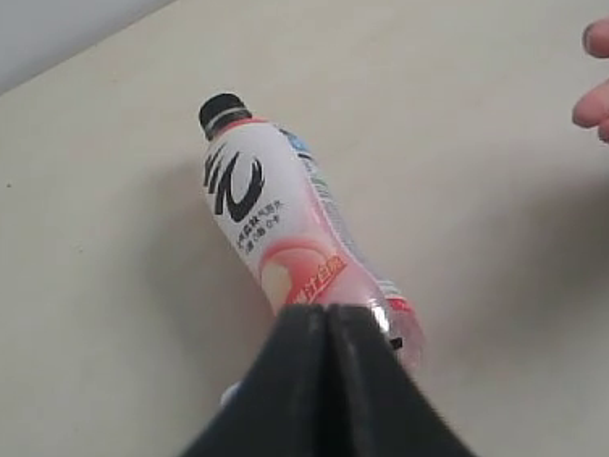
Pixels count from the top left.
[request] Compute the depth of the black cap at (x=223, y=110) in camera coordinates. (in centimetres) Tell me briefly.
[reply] The distance from the camera to the black cap at (x=223, y=110) is 49 cm.
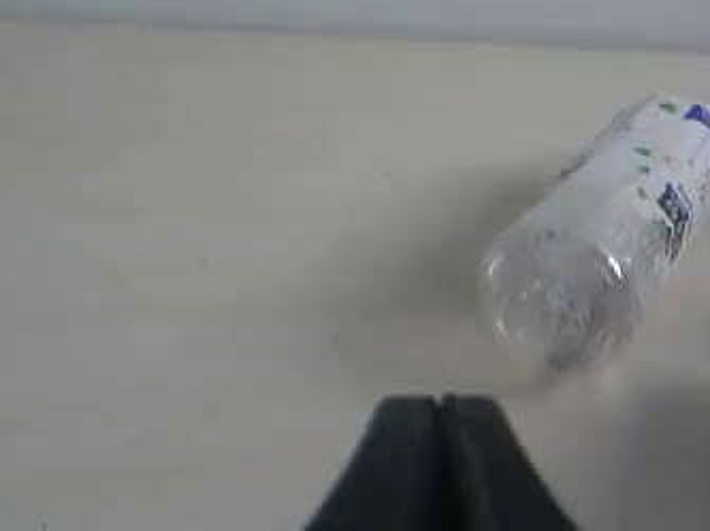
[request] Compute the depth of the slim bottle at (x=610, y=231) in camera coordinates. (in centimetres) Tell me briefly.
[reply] The distance from the camera to the slim bottle at (x=610, y=231) is 40 cm.
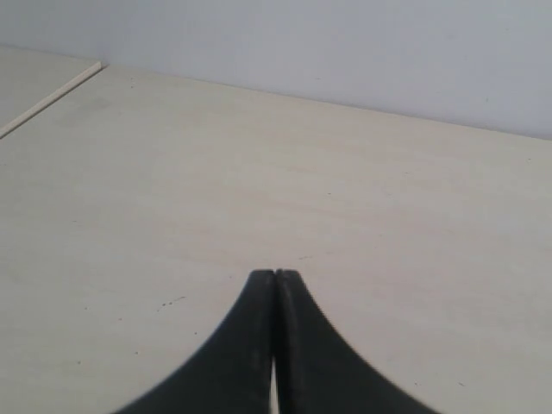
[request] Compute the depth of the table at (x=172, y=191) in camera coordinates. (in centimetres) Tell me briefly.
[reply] The distance from the camera to the table at (x=172, y=191) is 44 cm.
